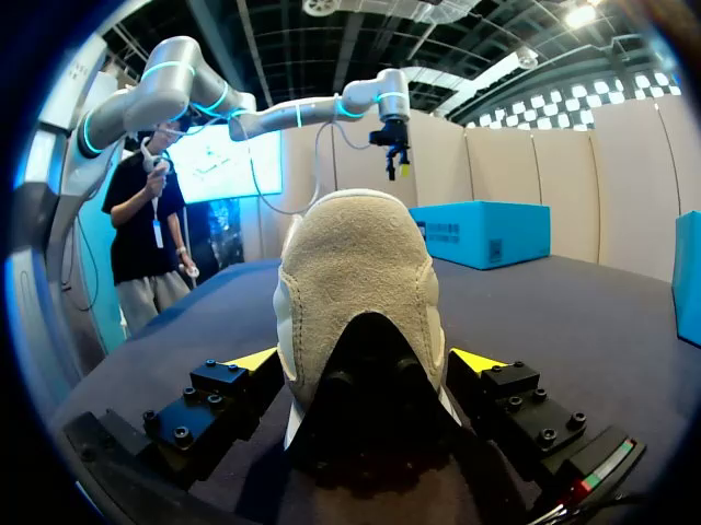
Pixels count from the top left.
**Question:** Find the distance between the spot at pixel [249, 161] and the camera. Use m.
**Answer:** I'd say 1.553 m.

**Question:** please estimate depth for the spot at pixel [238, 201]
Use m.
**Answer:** Its depth is about 1.905 m.

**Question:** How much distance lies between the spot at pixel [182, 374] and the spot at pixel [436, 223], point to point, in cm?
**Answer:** Somewhere around 59.5 cm.

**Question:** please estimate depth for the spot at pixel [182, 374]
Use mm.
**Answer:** Close to 148 mm.

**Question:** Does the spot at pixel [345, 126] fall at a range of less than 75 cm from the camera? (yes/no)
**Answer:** No

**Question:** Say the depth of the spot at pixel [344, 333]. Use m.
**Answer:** Roughly 0.064 m.

